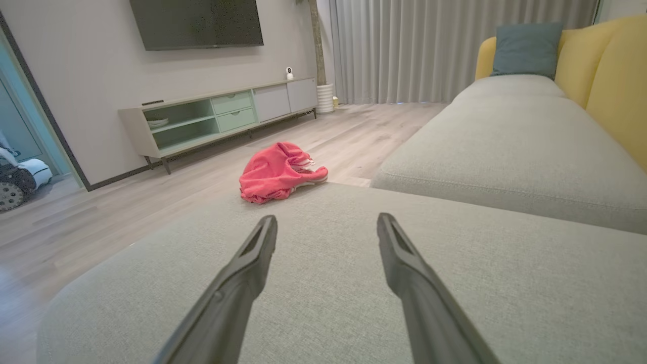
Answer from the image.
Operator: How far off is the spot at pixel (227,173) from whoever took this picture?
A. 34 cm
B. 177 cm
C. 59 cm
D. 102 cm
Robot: B.
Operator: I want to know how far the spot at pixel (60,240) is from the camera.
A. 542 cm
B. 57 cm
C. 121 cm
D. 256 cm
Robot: C.
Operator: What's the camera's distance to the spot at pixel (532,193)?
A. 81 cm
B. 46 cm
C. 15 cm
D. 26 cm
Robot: B.
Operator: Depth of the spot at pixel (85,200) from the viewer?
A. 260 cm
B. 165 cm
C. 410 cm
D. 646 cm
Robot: B.
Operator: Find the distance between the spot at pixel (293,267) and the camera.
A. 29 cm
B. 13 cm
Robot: A.
